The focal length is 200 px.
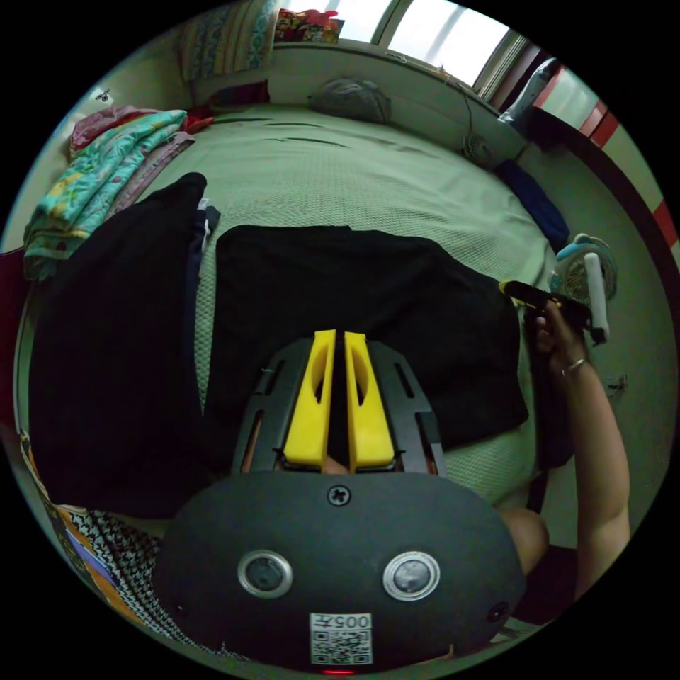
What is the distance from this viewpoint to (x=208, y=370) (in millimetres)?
231

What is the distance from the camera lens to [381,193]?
42.0 centimetres

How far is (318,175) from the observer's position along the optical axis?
396mm

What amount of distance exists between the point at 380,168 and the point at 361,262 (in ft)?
1.55

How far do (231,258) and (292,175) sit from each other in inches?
12.19

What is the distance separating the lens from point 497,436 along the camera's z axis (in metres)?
0.30

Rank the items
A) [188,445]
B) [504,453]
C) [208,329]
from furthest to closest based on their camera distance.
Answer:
[504,453], [208,329], [188,445]

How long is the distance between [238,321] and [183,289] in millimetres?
87

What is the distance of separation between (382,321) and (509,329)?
331mm

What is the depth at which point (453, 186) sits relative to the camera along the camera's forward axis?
23.12 inches

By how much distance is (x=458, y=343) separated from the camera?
321 mm

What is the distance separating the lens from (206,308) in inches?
9.81

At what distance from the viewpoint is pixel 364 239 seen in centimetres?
33.0

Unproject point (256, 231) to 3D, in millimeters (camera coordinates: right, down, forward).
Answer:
(-153, -202, 297)

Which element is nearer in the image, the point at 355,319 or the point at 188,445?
the point at 188,445

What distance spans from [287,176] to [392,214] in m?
0.28

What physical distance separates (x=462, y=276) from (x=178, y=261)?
0.51 metres

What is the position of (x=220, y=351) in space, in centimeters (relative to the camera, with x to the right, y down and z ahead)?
(-16.5, 0.7, 23.9)

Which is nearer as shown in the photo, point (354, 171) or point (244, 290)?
point (244, 290)

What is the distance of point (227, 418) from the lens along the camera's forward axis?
0.745 feet

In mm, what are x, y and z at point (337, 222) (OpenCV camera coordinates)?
(-11, -243, 348)

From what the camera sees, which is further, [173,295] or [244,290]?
[244,290]

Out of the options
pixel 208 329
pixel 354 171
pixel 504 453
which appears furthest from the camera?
pixel 354 171
